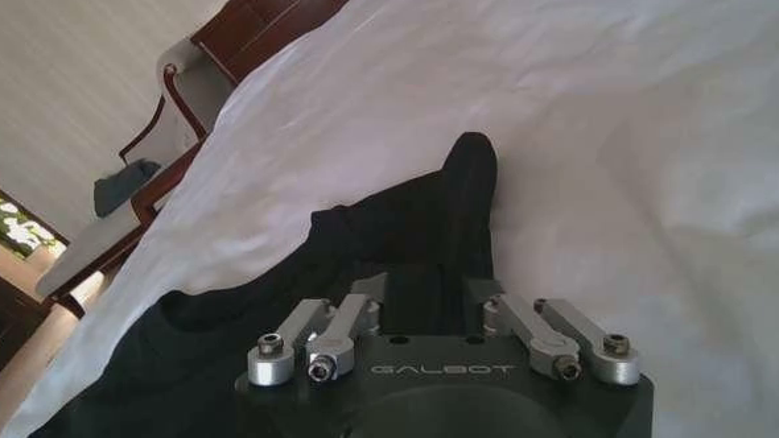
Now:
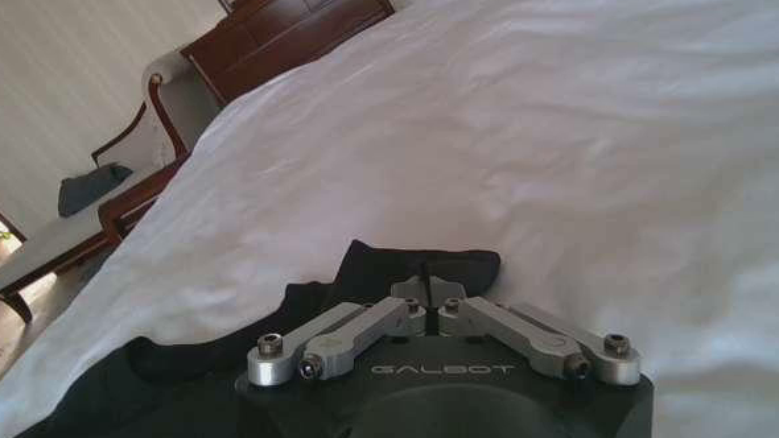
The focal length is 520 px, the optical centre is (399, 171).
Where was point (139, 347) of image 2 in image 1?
[171, 299]
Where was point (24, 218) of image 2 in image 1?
[65, 223]
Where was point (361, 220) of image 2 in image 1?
[387, 146]
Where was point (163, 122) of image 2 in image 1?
[182, 111]
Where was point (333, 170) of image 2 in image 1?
[353, 109]
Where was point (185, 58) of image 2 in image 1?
[196, 46]
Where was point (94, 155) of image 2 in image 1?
[121, 153]
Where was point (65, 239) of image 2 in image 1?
[105, 238]
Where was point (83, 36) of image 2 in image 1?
[94, 36]
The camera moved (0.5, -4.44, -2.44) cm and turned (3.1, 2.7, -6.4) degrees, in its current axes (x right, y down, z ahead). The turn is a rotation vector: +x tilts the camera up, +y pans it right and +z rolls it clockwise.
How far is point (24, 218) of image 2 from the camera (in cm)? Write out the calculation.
In image 1: (65, 223)
Lens distortion: small
With the camera's turn undone = (65, 223) rotated by (-3.1, -2.7, 6.4) degrees = (22, 213)
Disparity in y = 213 - 218 = -5 px, too small to triangulate
Depth by eye ≈ 359.5 cm
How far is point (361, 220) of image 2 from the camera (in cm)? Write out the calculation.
In image 1: (387, 146)
Lens distortion: small
With the camera's turn undone = (387, 146) rotated by (-3.1, -2.7, 6.4) degrees = (364, 172)
Disparity in y = 172 - 220 = -48 px
Pixels from centre = 172 - 171 = 1 px
Depth = (focal length × move down - pixels from centre × move ahead) / disparity = (520 × (-4.44) - 1 × (-2.44)) / (-48) = (-2308.8 - (-2.44)) / (-48) = -2306.36 / (-48) = 48.0 cm
